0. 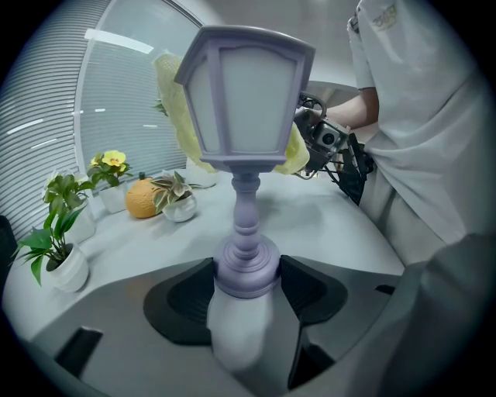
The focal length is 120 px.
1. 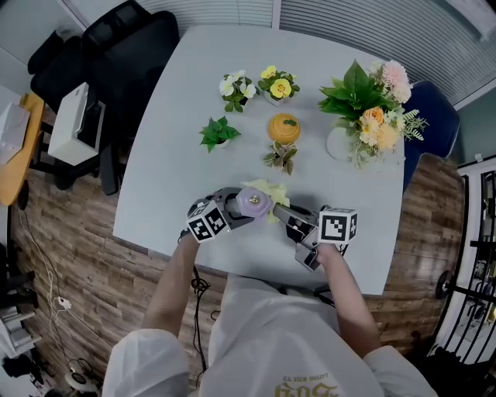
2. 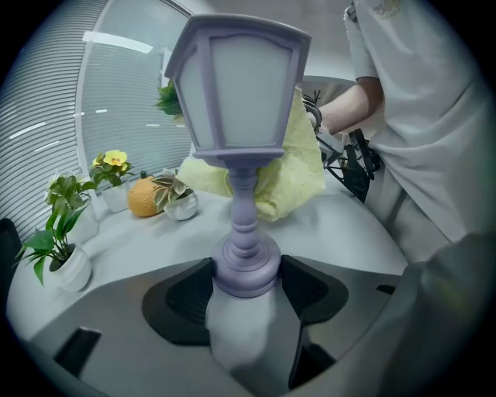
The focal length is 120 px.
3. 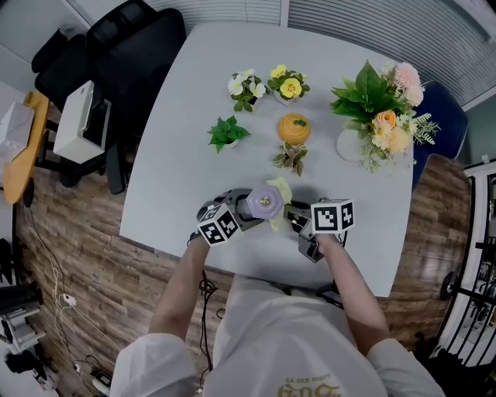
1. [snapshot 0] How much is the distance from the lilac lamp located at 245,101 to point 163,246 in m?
0.183 meters or so.
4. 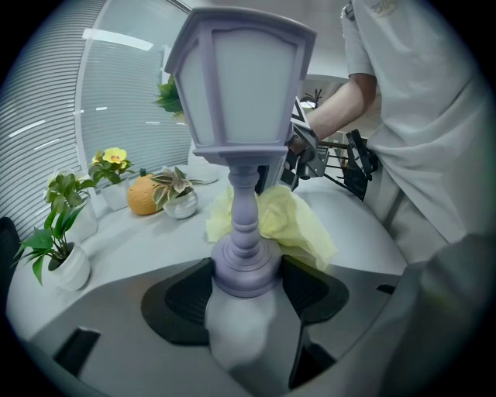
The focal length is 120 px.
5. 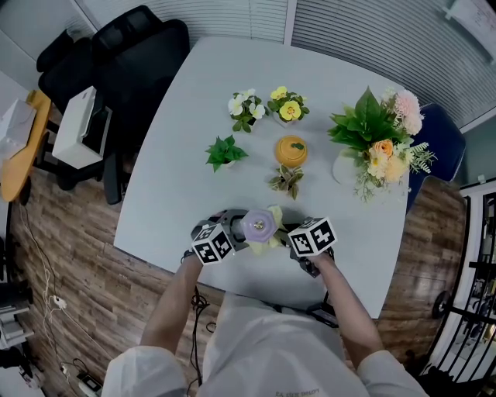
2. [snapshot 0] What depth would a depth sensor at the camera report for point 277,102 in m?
I'd estimate 0.039 meters.
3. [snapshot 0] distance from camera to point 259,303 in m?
Maybe 0.080 meters.
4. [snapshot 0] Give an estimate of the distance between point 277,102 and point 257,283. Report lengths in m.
They're about 0.115 meters apart.
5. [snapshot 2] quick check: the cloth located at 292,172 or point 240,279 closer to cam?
Looks like point 240,279.
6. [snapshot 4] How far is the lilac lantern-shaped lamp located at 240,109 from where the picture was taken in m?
The camera is 0.036 meters from the lilac lantern-shaped lamp located at 240,109.
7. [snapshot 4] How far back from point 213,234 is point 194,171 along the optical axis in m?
The gap is 0.196 meters.
